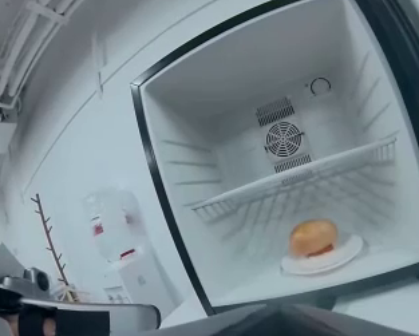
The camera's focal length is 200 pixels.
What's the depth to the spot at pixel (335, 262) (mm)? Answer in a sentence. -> The spot at pixel (335, 262) appears at a camera distance of 246 millimetres.
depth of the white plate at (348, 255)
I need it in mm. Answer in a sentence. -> The white plate at (348, 255) has a depth from the camera of 249 millimetres.
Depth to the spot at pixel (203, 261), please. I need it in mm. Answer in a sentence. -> The spot at pixel (203, 261) has a depth from the camera of 343 millimetres.
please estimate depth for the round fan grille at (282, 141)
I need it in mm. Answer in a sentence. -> Along the camera's viewing axis, the round fan grille at (282, 141) is 448 millimetres out.
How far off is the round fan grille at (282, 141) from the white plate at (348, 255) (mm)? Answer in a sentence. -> A string stretched from the white plate at (348, 255) to the round fan grille at (282, 141) would measure 289 millimetres.
